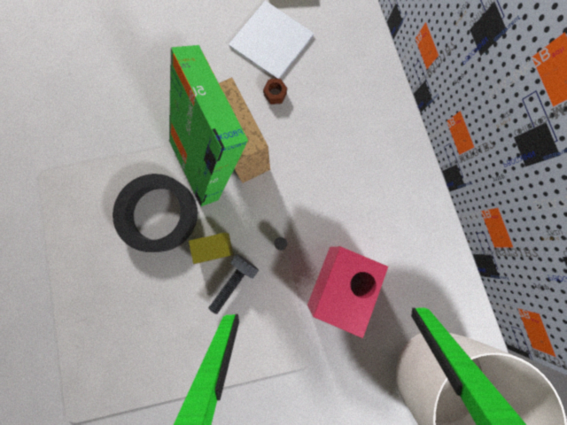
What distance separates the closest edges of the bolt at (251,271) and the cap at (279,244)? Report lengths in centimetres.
3.8
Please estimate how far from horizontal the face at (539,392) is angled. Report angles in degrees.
89
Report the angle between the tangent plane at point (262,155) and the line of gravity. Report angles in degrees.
0
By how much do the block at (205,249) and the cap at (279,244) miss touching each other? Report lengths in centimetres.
6.1
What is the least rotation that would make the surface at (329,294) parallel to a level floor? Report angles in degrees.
0
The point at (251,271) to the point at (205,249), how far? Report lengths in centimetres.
6.9
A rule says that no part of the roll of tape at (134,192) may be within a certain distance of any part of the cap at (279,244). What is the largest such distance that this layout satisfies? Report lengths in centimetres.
11.8
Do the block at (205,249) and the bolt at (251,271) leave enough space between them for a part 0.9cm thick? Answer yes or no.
no
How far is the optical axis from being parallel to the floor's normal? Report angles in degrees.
7
